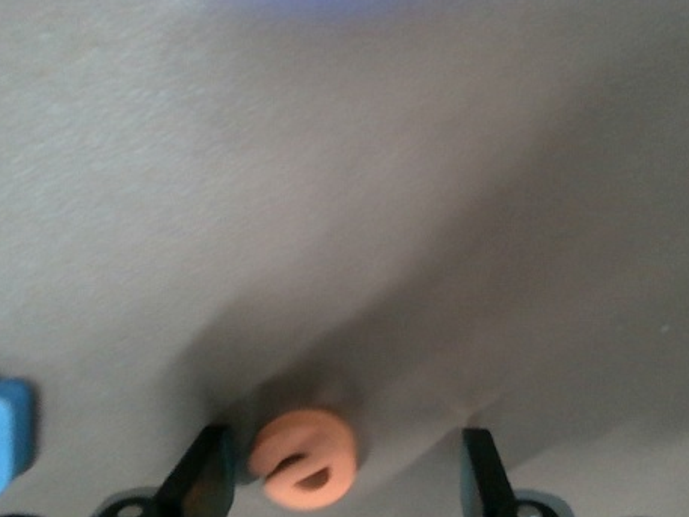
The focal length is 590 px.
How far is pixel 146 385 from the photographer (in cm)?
15.2

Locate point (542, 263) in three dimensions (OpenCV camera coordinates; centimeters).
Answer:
(4.7, 0.1, 13.6)

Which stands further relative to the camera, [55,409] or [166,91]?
[55,409]

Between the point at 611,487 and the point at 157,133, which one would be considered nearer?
the point at 157,133

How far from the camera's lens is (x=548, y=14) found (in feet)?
0.39

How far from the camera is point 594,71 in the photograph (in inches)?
4.77

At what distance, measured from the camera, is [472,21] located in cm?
11.9

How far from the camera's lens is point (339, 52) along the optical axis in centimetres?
12.3

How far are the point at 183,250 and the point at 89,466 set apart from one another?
0.07 meters

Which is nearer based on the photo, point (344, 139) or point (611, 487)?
point (344, 139)

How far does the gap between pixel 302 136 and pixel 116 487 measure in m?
0.11

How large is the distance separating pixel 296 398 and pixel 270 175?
2.28 inches

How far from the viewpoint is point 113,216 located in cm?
13.7

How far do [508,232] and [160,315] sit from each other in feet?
0.28

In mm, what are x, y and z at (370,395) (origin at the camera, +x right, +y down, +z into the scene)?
(7, 35, 150)

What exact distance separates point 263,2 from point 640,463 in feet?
0.49

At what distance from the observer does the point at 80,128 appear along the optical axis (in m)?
0.13

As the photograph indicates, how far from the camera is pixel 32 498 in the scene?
16.5 cm

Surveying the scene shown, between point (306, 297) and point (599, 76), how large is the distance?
8.3cm

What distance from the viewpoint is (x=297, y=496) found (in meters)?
0.15

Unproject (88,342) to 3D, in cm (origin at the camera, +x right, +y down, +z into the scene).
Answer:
(-6.3, 2.1, 14.9)
